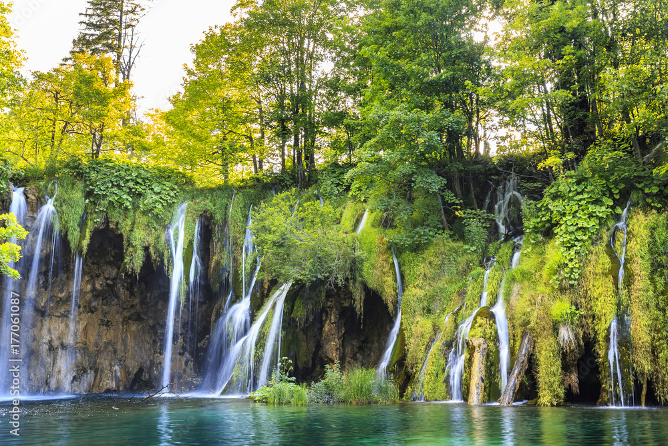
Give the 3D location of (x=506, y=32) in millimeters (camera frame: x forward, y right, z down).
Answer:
(15977, 5438, -6018)

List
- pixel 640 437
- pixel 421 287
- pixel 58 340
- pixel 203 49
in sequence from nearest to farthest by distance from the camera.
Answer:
pixel 640 437 < pixel 421 287 < pixel 58 340 < pixel 203 49

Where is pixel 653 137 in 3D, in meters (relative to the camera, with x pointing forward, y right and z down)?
(14.09, 8.91, -2.38)

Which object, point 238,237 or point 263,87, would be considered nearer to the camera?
point 238,237

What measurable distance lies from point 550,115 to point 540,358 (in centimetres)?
831

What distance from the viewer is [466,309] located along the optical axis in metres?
13.4

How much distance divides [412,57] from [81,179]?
1366 cm

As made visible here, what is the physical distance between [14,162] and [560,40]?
20432 millimetres

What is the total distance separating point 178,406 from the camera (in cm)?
1243

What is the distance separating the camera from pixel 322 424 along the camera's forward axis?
8.47m

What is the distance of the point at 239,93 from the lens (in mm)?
23438

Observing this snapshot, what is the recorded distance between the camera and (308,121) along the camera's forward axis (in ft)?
73.8

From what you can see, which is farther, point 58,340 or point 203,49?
point 203,49

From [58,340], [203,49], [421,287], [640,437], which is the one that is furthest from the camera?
[203,49]

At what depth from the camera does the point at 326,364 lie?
14.9 meters

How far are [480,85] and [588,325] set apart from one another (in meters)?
9.58

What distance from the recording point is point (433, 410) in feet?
33.5

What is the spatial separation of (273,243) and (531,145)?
9411 millimetres

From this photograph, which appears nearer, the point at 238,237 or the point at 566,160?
the point at 566,160

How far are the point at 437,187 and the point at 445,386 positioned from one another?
625 cm

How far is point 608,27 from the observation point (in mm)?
15070

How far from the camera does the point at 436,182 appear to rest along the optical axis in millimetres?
16094

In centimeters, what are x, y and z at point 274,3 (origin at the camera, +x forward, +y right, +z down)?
(2384, -282, -1034)
